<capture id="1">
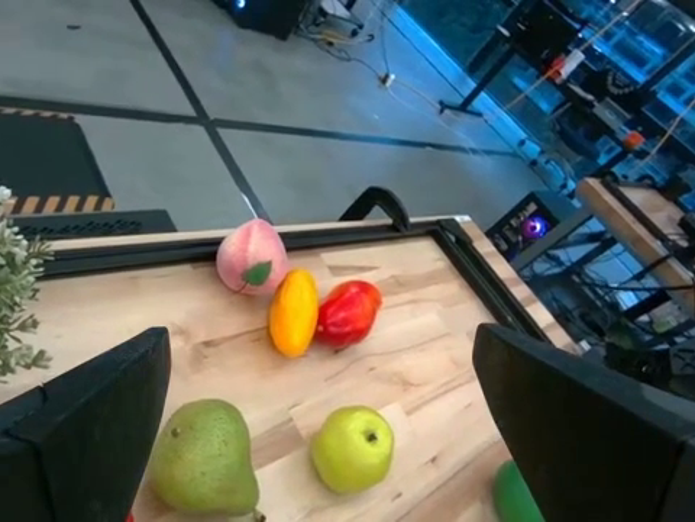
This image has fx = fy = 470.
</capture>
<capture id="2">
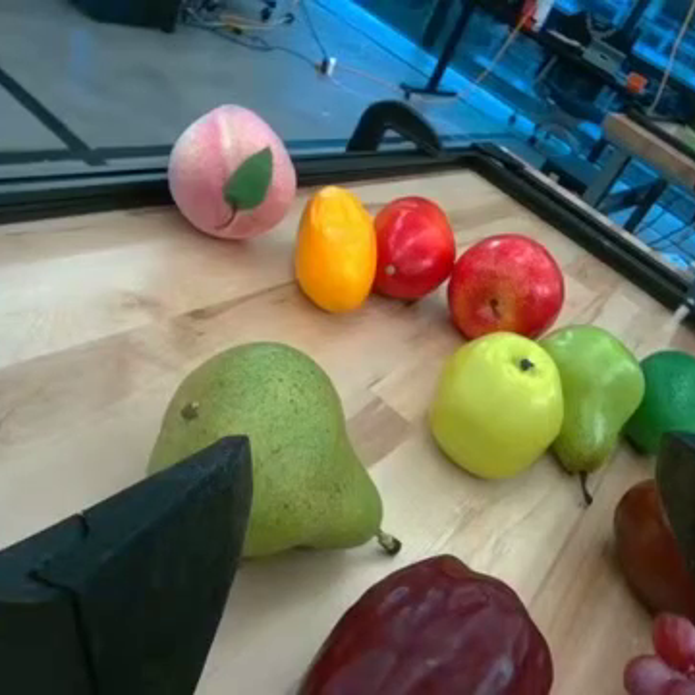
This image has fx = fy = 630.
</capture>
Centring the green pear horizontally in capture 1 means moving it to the right.
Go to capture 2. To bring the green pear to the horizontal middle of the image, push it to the left.
